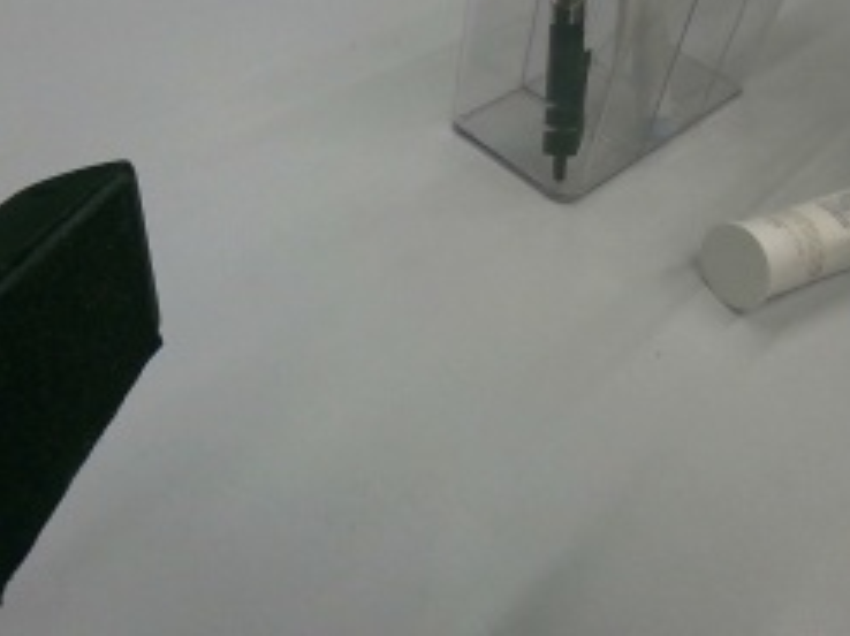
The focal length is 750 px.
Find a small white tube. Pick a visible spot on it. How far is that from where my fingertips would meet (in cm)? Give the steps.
Where the fingertips would meet: at (520, 264), depth ≈ 11.2 cm
Small white tube: at (772, 254), depth ≈ 21.4 cm
Forward = object depth - fingertip depth = 21.4 - 11.2 = 10.2 cm
Right of the fingertips ≈ 8.2 cm
Down from the fingertips ≈ 0.3 cm
Straight-line distance = √(forward² + right² + down²) = √(10.2² + 8.2² + 0.3²) = 13.1 cm
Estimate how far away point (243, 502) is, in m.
0.168
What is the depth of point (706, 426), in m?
0.196
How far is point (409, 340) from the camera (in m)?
0.208
